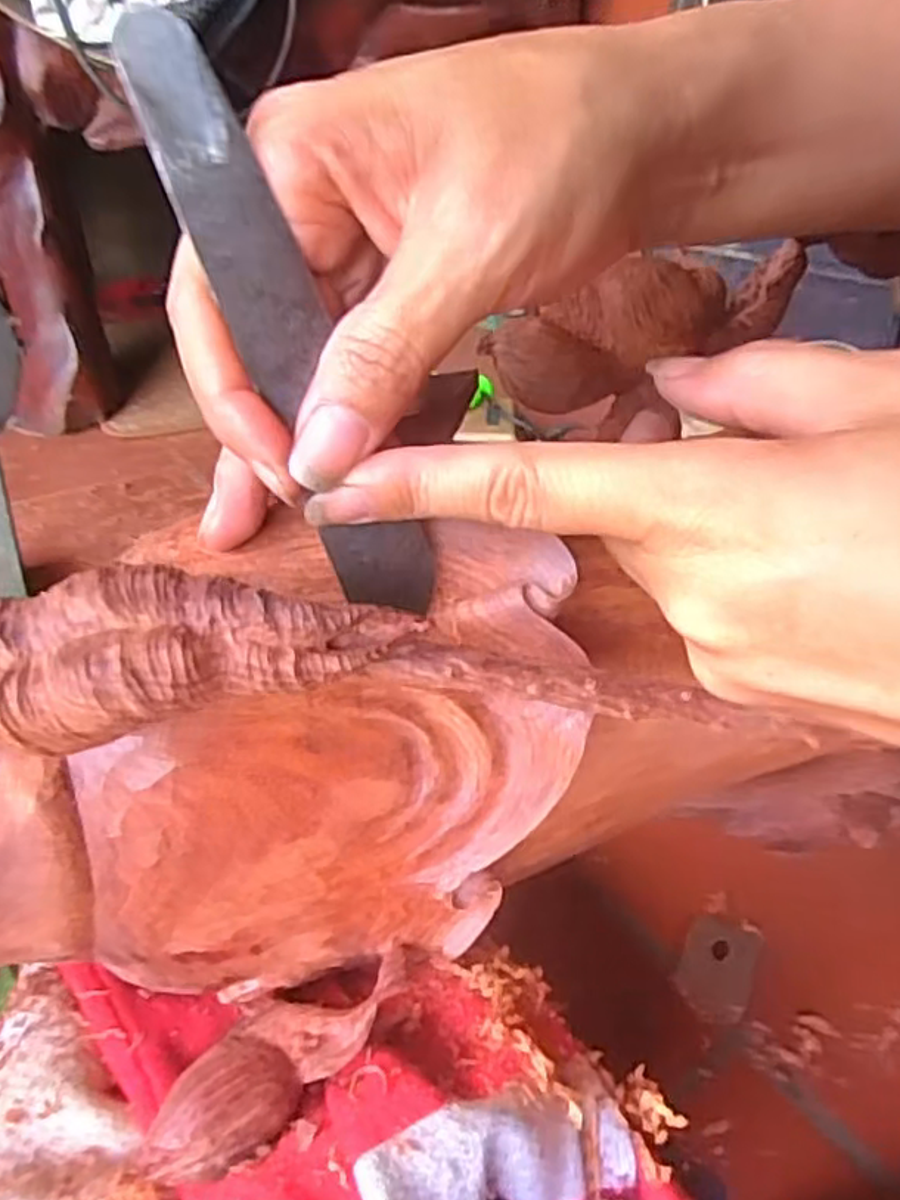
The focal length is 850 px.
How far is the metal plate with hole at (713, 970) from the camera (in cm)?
43.0
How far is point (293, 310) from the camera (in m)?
0.176
